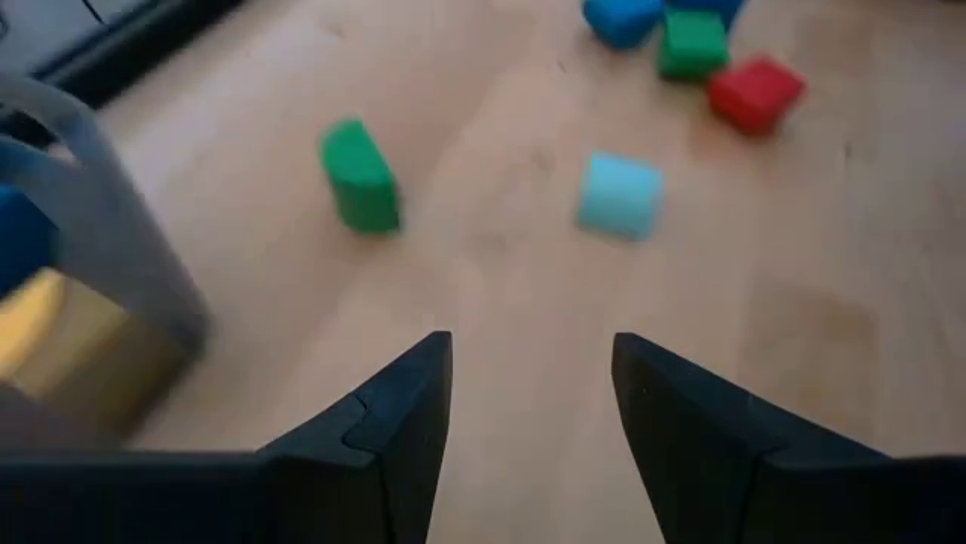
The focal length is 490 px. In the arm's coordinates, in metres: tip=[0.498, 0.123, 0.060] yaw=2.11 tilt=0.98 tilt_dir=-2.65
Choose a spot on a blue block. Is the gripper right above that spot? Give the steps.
Blue block: at (622, 189)
Spot straight below the gripper: (506, 444)
Error right in the image: about 0.047 m
Error up in the image: about 0.096 m
Image right, in the arm's axes = (cos(yaw), sin(yaw)) = (cos(2.11), sin(2.11)) = (-0.513, 0.858)
Image up, in the arm's axes = (-sin(yaw), cos(yaw)) = (-0.858, -0.513)
Move = error right * image right + error up * image up = 0.047 * (-0.513, 0.858) + 0.096 * (-0.858, -0.513) = (-0.106, -0.009) m
Goal = tip + move = (0.498, 0.123) + (-0.106, -0.009) = (0.392, 0.114) m
Length of the move = sqrt((-0.106)^2 + (-0.009)^2) = 0.106 m
Lined up (within 0.02 m)? 0.106 >= 0.02, so no
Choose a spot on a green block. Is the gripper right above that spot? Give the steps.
Green block: at (353, 163)
Spot straight below the gripper: (506, 444)
Error right in the image: about -0.058 m
Error up in the image: about 0.090 m
Image right, in the arm's axes = (cos(yaw), sin(yaw)) = (cos(2.11), sin(2.11)) = (-0.513, 0.858)
Image up, in the arm's axes = (-sin(yaw), cos(yaw)) = (-0.858, -0.513)
Move = error right * image right + error up * image up = -0.058 * (-0.513, 0.858) + 0.090 * (-0.858, -0.513) = (-0.047, -0.096) m
Goal = tip + move = (0.498, 0.123) + (-0.047, -0.096) = (0.451, 0.027) m
Length of the move = sqrt((-0.047)^2 + (-0.096)^2) = 0.107 m
Lined up (within 0.02 m)? 0.107 >= 0.02, so no
